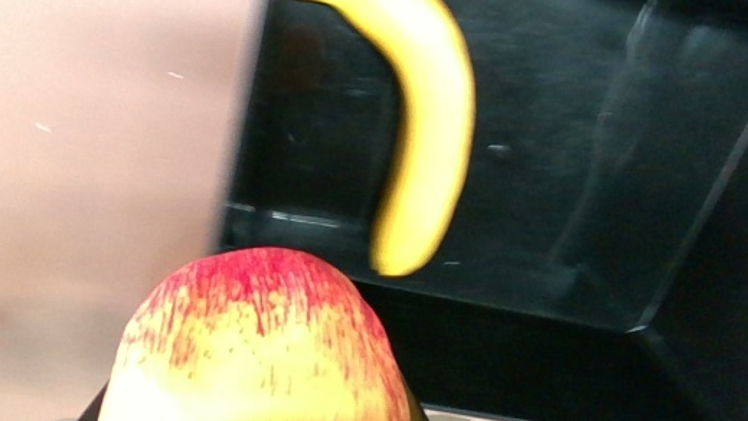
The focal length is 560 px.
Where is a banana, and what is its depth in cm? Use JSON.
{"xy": [397, 12], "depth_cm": 29.4}
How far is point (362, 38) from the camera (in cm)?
32.5
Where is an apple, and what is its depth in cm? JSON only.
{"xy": [255, 395], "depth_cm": 9.7}
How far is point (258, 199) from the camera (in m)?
0.36
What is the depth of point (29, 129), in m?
0.34
